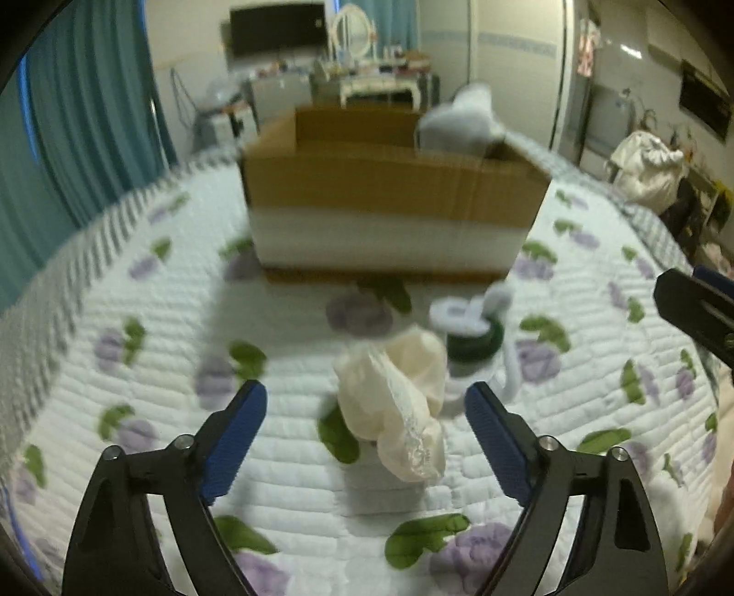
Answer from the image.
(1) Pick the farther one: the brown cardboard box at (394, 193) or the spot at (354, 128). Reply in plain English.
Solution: Checking the brown cardboard box at (394, 193) against the spot at (354, 128), the farther from the camera turns out to be the spot at (354, 128).
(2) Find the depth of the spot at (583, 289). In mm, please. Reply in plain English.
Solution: From the lens, the spot at (583, 289) is about 218 mm away.
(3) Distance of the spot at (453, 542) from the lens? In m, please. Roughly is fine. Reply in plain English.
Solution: The camera is separated from the spot at (453, 542) by 0.11 m.
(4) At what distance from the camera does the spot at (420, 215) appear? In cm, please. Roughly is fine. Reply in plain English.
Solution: Relative to the camera, the spot at (420, 215) sits at a depth of 17 cm.
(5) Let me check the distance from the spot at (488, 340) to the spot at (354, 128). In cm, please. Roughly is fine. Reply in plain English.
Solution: Measured point to point, the spot at (488, 340) and the spot at (354, 128) are 27 cm apart.
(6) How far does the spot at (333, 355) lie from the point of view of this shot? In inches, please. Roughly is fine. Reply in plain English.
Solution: From the lens, the spot at (333, 355) is about 7 in away.
